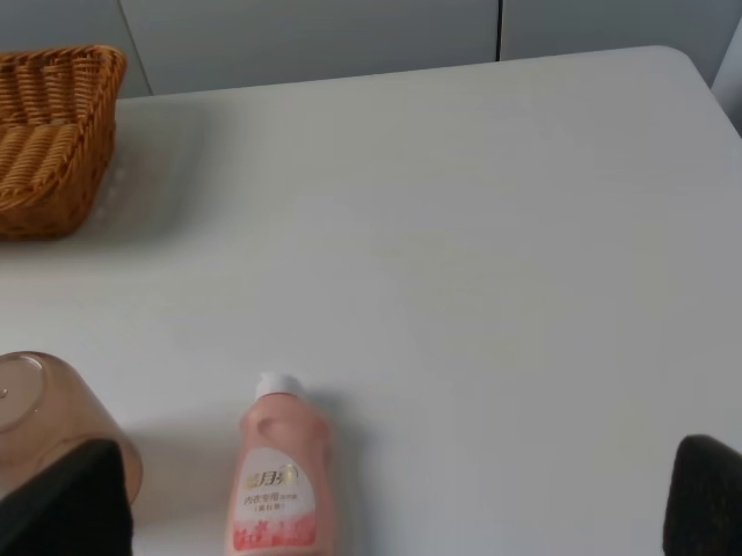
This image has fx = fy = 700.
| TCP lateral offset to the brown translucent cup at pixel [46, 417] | left: 148 mm |
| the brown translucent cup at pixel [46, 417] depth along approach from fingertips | 186 mm |
